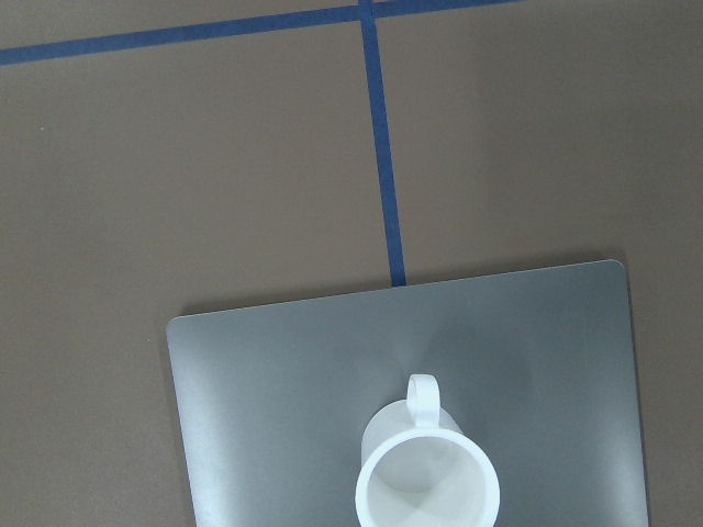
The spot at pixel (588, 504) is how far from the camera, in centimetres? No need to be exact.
Around 35 centimetres.
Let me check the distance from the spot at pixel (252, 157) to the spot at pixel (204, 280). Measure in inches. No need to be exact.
I get 4 inches.
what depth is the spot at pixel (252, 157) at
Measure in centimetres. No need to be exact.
Depth: 35 centimetres.
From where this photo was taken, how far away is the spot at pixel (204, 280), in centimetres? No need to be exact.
Its depth is about 35 centimetres.
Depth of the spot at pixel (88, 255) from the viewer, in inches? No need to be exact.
Around 14 inches.
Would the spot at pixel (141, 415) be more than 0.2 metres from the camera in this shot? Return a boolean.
true
